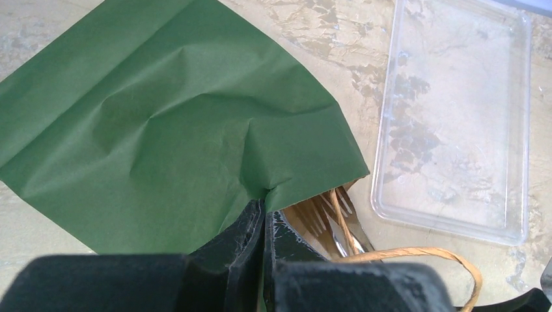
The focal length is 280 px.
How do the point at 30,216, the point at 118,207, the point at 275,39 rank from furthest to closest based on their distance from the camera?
the point at 275,39
the point at 30,216
the point at 118,207

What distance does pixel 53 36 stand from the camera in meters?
0.32

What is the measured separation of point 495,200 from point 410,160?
151mm

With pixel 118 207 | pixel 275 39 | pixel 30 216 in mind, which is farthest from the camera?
pixel 275 39

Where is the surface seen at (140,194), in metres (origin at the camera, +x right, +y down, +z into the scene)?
(-0.131, 0.033, 0.262)

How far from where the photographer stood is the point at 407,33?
0.42 meters

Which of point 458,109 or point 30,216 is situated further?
point 458,109

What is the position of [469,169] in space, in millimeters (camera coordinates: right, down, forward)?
(279, 16, 409)

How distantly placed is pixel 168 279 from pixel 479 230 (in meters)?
0.48

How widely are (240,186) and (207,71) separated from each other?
12.2 centimetres

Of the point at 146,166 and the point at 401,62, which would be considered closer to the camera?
the point at 146,166

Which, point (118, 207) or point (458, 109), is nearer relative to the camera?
point (118, 207)

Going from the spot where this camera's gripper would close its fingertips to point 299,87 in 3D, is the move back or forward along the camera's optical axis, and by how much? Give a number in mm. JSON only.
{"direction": "forward", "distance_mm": 127}

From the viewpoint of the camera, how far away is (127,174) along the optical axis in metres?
0.26

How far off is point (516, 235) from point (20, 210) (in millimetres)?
632

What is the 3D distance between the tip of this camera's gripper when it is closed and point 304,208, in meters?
0.18

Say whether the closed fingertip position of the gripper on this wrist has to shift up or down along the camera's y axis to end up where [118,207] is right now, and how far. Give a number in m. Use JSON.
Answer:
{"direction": "down", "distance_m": 0.021}

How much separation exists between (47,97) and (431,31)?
512mm

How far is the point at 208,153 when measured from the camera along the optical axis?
269 mm

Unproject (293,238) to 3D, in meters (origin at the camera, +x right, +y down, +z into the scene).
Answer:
(0.004, 0.026, 0.093)

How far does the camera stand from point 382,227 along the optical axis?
0.37 m

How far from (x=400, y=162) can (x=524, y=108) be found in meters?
0.26

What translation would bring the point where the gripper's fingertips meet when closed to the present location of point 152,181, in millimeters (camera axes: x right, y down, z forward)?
(-114, -3, 118)

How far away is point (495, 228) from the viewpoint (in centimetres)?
40.4

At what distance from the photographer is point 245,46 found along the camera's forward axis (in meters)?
0.29

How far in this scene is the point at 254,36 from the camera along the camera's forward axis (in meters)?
0.29

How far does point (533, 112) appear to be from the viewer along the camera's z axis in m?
0.45
